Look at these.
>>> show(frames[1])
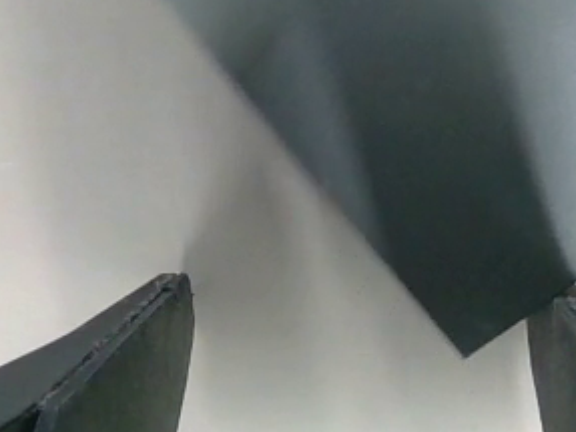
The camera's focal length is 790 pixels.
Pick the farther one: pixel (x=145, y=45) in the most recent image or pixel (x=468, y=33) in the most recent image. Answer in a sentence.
Checking pixel (x=145, y=45) in the most recent image against pixel (x=468, y=33) in the most recent image, the farther from the camera turns out to be pixel (x=145, y=45) in the most recent image.

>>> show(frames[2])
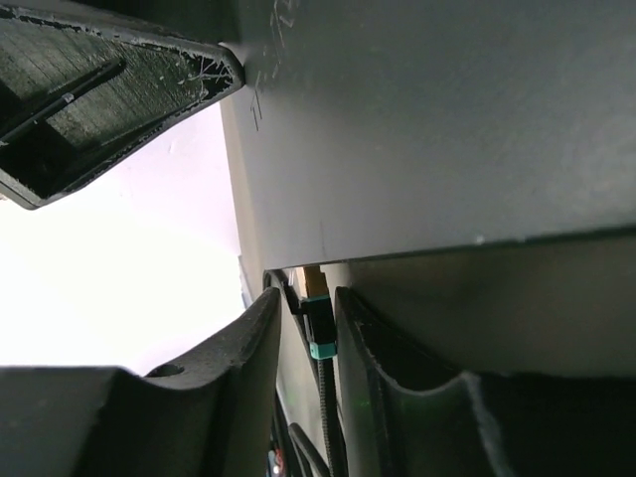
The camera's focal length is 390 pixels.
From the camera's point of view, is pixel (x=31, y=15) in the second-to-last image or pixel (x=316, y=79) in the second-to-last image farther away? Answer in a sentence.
Of pixel (x=316, y=79) in the second-to-last image and pixel (x=31, y=15) in the second-to-last image, the camera is farther from pixel (x=31, y=15) in the second-to-last image.

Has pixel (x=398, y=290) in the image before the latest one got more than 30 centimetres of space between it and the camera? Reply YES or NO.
NO

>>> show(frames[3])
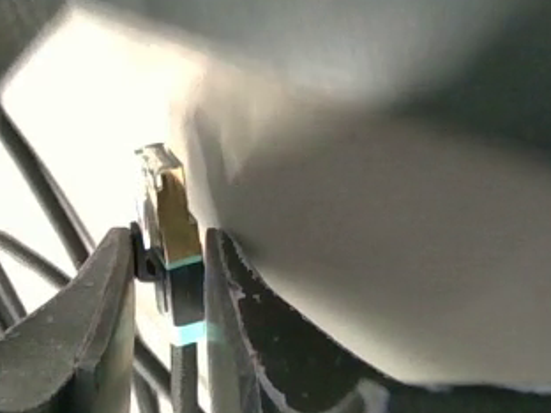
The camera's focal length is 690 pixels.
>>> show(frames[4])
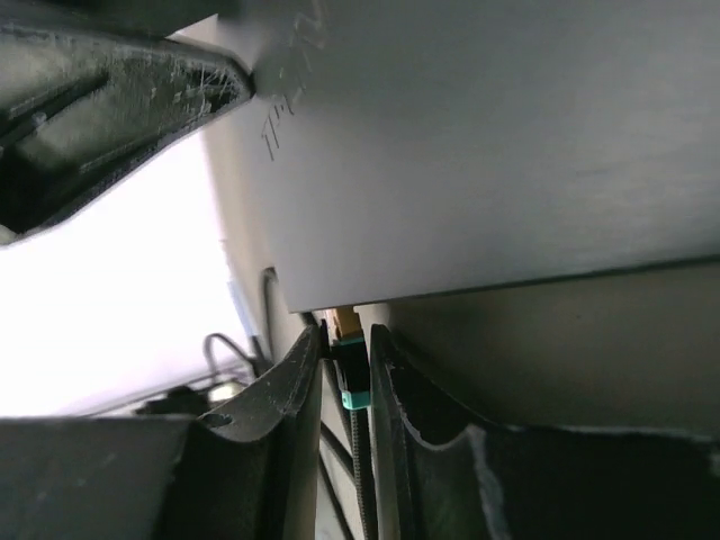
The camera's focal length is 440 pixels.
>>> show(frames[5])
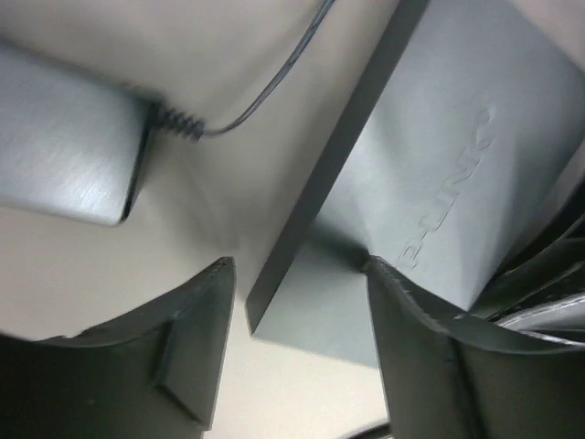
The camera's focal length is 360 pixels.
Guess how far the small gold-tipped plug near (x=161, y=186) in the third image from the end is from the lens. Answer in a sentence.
From the lens, the small gold-tipped plug near (x=161, y=186) in the third image from the end is about 13.3 centimetres away.

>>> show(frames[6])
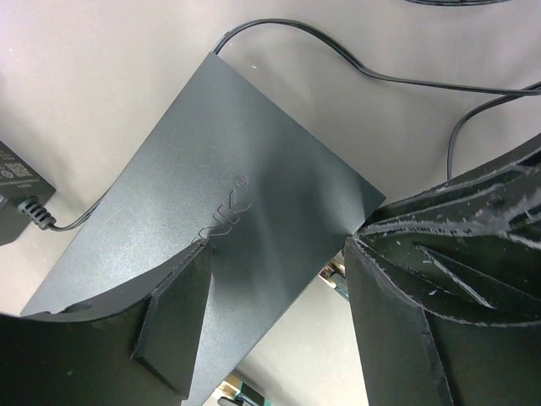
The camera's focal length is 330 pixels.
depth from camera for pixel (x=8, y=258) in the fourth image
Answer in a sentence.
Pixel (x=8, y=258) in the fourth image sits 58.4 centimetres from the camera.

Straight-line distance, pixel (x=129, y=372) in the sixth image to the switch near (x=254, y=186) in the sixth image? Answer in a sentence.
Pixel (x=129, y=372) in the sixth image and the switch near (x=254, y=186) in the sixth image sit about 9.0 centimetres from each other.

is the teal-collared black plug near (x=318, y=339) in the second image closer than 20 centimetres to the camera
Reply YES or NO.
YES

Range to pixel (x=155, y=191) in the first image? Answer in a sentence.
The camera depth at pixel (x=155, y=191) in the first image is 15.3 centimetres.

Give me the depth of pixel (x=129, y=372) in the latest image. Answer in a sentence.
Pixel (x=129, y=372) in the latest image appears at a camera distance of 6.9 centimetres.

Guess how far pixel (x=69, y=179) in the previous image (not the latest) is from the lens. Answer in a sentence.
The camera sees pixel (x=69, y=179) in the previous image (not the latest) at a depth of 10.6 centimetres.

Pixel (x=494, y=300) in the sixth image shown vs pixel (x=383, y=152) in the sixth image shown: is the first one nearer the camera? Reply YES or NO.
YES

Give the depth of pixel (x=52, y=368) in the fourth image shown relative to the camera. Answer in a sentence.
The z-distance from the camera to pixel (x=52, y=368) in the fourth image shown is 70.4 centimetres.

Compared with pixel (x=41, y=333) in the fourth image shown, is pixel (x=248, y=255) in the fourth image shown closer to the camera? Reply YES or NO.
YES

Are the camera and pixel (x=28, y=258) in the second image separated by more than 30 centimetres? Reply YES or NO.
YES

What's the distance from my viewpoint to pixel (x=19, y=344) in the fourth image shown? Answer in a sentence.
The z-distance from the camera to pixel (x=19, y=344) in the fourth image shown is 65.9 centimetres.

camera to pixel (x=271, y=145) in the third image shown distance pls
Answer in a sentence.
The camera depth at pixel (x=271, y=145) in the third image shown is 11.9 centimetres.

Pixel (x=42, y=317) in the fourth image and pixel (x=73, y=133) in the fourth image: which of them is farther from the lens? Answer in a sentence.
Of pixel (x=42, y=317) in the fourth image and pixel (x=73, y=133) in the fourth image, the more distant from the viewpoint is pixel (x=42, y=317) in the fourth image.

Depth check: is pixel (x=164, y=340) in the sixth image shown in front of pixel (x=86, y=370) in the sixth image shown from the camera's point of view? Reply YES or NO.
NO

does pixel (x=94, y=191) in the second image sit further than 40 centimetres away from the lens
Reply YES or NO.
YES

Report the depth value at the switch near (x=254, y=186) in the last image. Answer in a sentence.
The switch near (x=254, y=186) in the last image sits 14.5 centimetres from the camera.

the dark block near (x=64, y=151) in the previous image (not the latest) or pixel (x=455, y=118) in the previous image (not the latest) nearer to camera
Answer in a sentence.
Looking at the dark block near (x=64, y=151) in the previous image (not the latest) and pixel (x=455, y=118) in the previous image (not the latest), what sits nearer the lens is the dark block near (x=64, y=151) in the previous image (not the latest).

